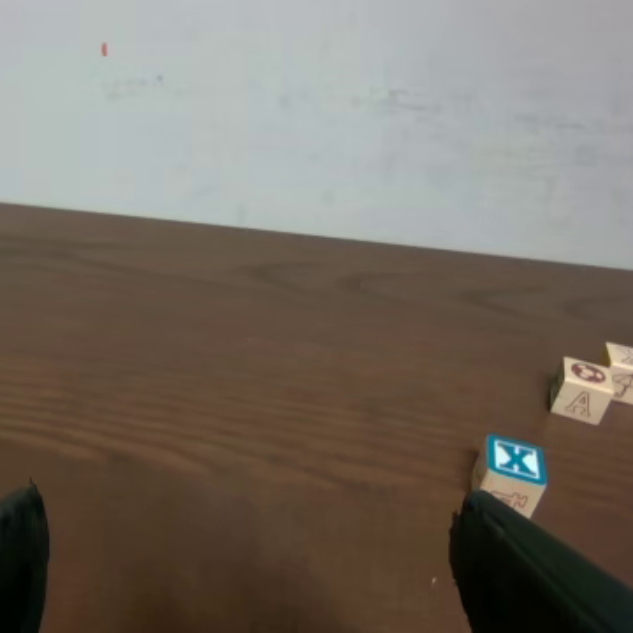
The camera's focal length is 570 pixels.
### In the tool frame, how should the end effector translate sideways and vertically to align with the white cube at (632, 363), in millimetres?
right 262, down 127

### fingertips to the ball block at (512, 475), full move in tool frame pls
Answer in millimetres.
right 134, down 129, forward 157

